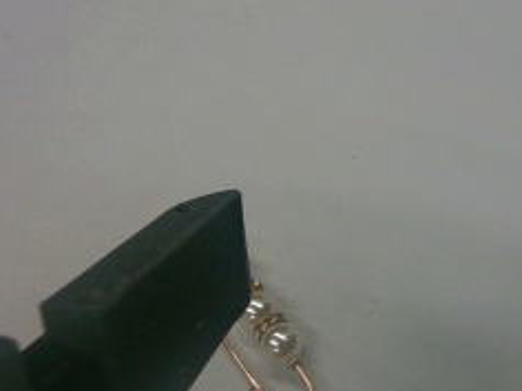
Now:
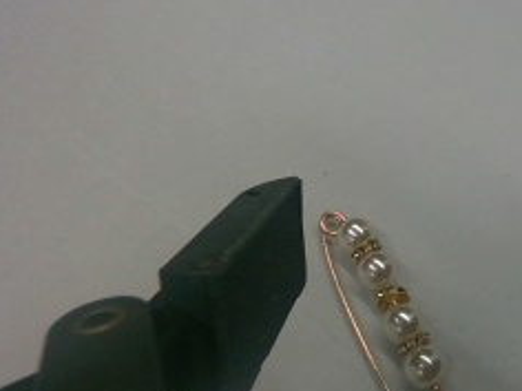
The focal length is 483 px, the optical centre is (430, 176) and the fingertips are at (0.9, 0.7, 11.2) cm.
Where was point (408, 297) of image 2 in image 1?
[265, 290]
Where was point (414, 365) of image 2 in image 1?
[269, 345]
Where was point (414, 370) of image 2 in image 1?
[270, 349]
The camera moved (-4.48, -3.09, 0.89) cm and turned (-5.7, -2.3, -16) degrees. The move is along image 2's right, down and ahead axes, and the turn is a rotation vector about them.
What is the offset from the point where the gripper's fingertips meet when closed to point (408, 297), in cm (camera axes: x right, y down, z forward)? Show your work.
Same point in image 1: (265, 290)
Lens distortion: small
Corrected for the turn = (265, 290) rotated by (5.7, 2.3, 16) degrees = (271, 194)
Parallax in x = 271 - 408 = -137 px
Pixels from centre = 271 - 430 = -159 px
Depth = (focal length * move right - pixels from centre * move ahead) / parallax = (483 * (-4.48) - (-159) * 0.89) / (-137) = (-2163.84 - (-141.51)) / (-137) = -2022.33 / (-137) = 14.8 cm
Right of the camera = (x - centre x) * depth / focal length = (408 - 430) * 14.8 / 483 = -0.7 cm
Down from the camera = (y - centre y) * depth / focal length = (297 - 176) * 14.8 / 483 = 3.7 cm
From the fingertips = (right, down, depth) - fingertips = (-0.7, 3.7, 14.8) - (0.9, 0.7, 11.2) = (-1.6, 3.0, 3.6) cm
Between the fingers? no
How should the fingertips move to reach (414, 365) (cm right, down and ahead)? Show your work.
Same point in image 1: (269, 345)
Lens distortion: small
Corrected for the turn = (269, 345) rotated by (5.7, 2.3, 16) degrees = (262, 246)
Parallax in x = 262 - 414 = -152 px
Pixels from centre = 262 - 430 = -168 px
Depth = (focal length * move right - pixels from centre * move ahead) / parallax = (483 * (-4.48) - (-168) * 0.89) / (-152) = (-2163.84 - (-149.52)) / (-152) = -2014.32 / (-152) = 13.3 cm
Right of the camera = (x - centre x) * depth / focal length = (414 - 430) * 13.3 / 483 = -0.4 cm
Down from the camera = (y - centre y) * depth / focal length = (365 - 176) * 13.3 / 483 = 5.2 cm
From the fingertips = (right, down, depth) - fingertips = (-0.4, 5.2, 13.3) - (0.9, 0.7, 11.2) = (-1.3, 4.5, 2.1) cm
Between the fingers? no
